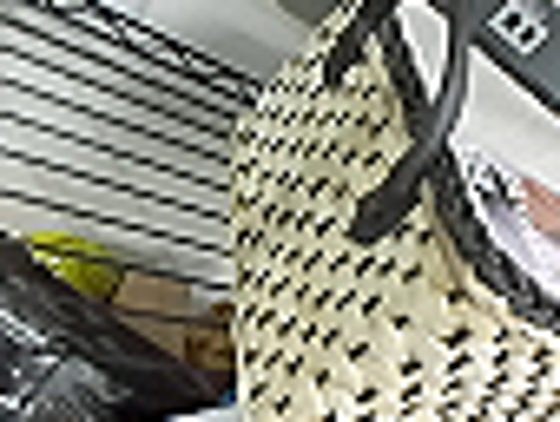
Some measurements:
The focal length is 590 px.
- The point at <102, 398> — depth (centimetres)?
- About 50.9 centimetres.
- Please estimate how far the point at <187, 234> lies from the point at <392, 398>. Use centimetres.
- About 54.5 centimetres.
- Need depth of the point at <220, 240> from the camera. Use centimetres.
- About 77.5 centimetres.
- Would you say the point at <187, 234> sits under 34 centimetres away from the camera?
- No.
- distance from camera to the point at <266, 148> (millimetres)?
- About 368 millimetres.
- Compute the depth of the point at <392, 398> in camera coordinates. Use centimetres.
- About 24.5 centimetres.
